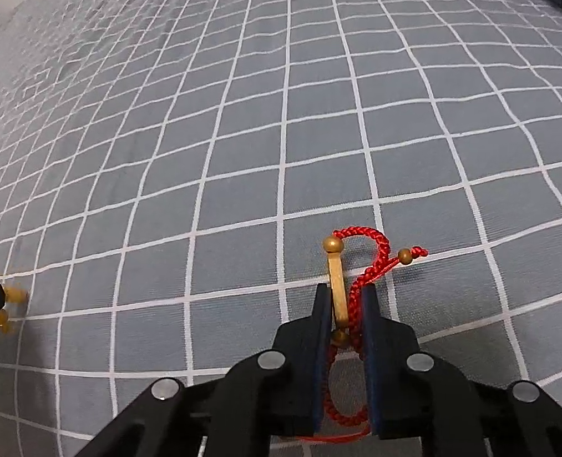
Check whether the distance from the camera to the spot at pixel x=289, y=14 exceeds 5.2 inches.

Yes.

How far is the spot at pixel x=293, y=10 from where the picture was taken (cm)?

About 31 centimetres.

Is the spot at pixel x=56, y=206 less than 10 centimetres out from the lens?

No.

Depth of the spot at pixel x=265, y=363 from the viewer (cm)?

7 centimetres or so.

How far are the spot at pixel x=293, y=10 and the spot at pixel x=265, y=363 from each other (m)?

It's about 0.35 metres.

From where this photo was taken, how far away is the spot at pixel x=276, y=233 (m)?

That's 0.17 metres.

